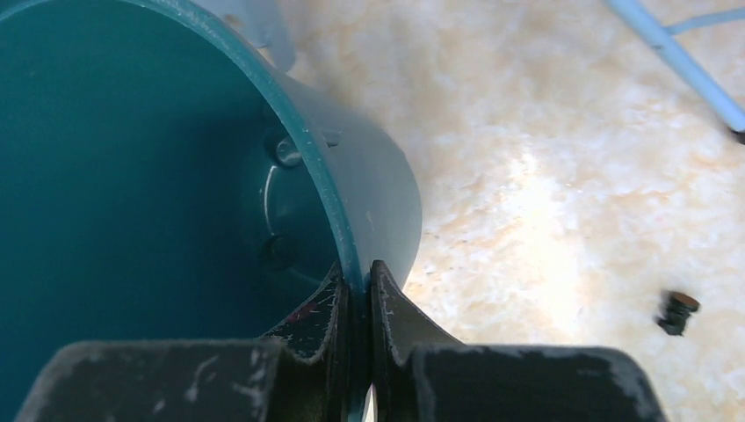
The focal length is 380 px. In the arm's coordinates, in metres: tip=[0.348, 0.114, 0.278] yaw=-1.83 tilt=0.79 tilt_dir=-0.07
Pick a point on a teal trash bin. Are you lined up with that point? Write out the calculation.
Teal trash bin: pixel (198, 182)
Going straight down, the gripper lands at: (413, 210)
Gap right in the image ≈ -0.142 m
Gap up in the image ≈ 0.031 m
Image right, in the arm's axes = (cos(yaw), sin(yaw)) = (cos(-1.83), sin(-1.83)) = (-0.256, -0.967)
Image up, in the arm's axes = (-sin(yaw), cos(yaw)) = (0.967, -0.256)
Move = gap right × image right + gap up × image up = -0.142 × (-0.256, -0.967) + 0.031 × (0.967, -0.256) = (0.066, 0.129) m
New position = tip + move = (0.348, 0.114) + (0.066, 0.129) = (0.414, 0.243) m
Length of the move = √(0.066² + 0.129²) = 0.145 m
Lined up (within 0.02 m)? 0.145 ≥ 0.02, so no
